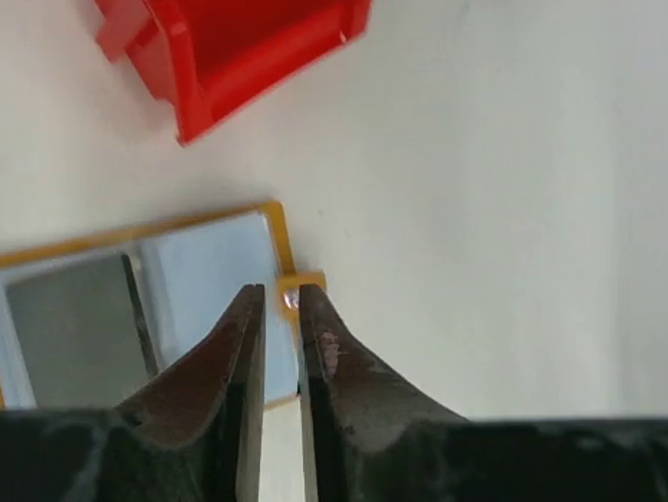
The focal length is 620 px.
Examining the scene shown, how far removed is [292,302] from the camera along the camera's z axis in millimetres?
311

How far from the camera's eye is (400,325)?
0.370 m

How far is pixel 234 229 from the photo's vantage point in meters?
0.302

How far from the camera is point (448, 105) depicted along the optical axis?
15.43 inches

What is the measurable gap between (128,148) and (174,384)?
224mm

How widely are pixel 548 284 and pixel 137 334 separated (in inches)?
11.22

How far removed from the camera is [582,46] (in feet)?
1.516

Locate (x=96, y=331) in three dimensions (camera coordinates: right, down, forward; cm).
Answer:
(-10.6, 3.6, 27.0)

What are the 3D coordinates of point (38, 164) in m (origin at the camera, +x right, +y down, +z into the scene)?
(-0.131, -0.038, 0.264)

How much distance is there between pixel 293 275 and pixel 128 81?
0.413 ft

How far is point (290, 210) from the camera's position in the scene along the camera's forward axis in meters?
0.331

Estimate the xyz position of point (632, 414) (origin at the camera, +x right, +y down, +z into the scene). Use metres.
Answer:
(0.223, 0.122, 0.488)

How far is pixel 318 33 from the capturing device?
297mm

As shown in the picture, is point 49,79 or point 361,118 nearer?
point 49,79

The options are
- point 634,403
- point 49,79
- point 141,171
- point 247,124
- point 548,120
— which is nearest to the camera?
point 49,79

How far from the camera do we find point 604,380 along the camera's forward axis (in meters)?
0.469

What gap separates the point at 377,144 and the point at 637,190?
24.6 centimetres

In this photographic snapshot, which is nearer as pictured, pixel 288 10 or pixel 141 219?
pixel 141 219

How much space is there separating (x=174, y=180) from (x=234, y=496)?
0.250m

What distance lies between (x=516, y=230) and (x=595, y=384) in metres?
0.135

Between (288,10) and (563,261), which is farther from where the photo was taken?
(563,261)

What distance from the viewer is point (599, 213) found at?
46.8 centimetres

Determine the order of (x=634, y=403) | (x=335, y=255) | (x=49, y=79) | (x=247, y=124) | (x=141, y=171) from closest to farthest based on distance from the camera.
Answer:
(x=49, y=79), (x=141, y=171), (x=247, y=124), (x=335, y=255), (x=634, y=403)
